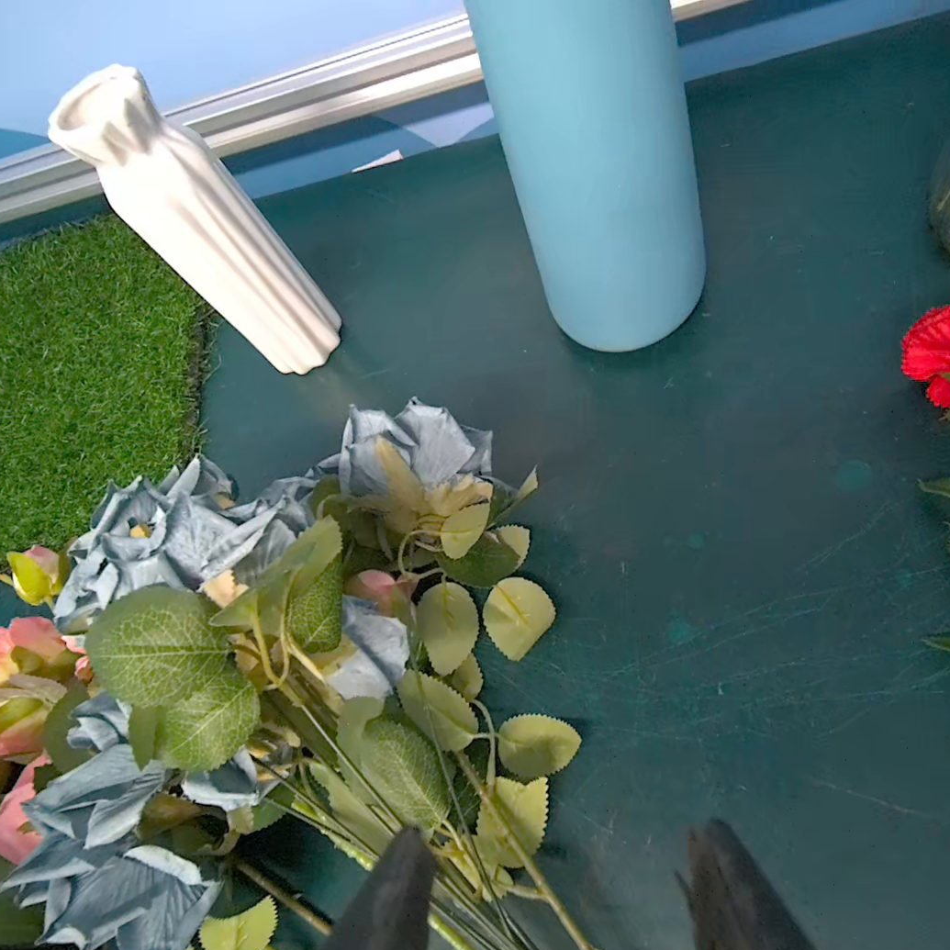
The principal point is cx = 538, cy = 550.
position of the vase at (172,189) wrt camera, x right, y down, z forward, units centimetres?
Answer: (-19.8, -16.2, 32.5)
